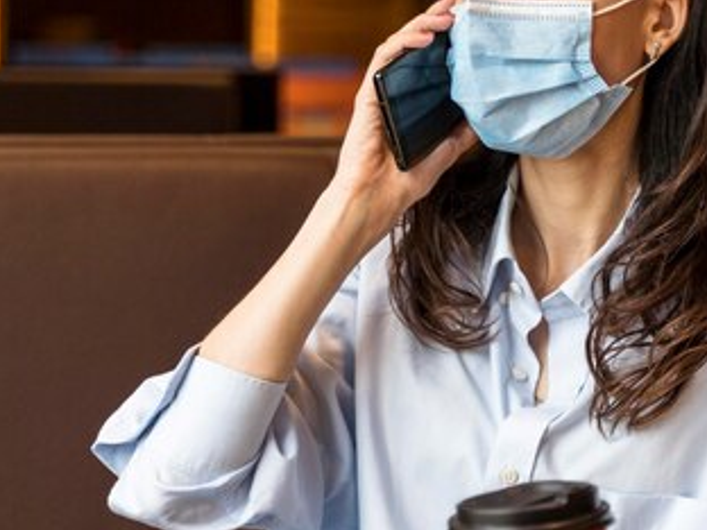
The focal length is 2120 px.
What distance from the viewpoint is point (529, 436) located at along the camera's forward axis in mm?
1784

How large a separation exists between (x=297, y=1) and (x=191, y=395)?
945cm

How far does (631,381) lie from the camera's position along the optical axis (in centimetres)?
176

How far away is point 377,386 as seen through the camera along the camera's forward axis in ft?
6.16

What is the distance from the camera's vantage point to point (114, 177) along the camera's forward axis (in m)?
2.40

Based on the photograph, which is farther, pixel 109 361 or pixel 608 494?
pixel 109 361

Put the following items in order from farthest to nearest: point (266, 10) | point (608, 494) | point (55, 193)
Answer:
point (266, 10) > point (55, 193) > point (608, 494)

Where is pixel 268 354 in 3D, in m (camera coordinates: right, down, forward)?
(-0.07, 0.07, 1.74)

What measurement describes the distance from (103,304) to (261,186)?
0.23 metres

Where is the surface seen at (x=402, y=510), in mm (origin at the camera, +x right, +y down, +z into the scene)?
(43, 216, 1860)

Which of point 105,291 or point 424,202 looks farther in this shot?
point 105,291

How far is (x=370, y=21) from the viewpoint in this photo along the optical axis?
1124cm

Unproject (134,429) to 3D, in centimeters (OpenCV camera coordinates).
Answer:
(-18, 14, 177)

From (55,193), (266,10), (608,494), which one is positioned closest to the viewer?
(608,494)

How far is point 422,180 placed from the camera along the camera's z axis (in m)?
1.86

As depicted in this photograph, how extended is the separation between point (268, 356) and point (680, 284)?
13.9 inches

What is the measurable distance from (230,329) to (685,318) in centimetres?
38

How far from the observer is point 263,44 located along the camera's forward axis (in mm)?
11075

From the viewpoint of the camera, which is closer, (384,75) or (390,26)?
(384,75)

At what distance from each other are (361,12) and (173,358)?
8.89 meters

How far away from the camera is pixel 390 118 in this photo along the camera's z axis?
183 centimetres

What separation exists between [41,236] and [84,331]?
0.12m

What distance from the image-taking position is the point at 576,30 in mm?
1817
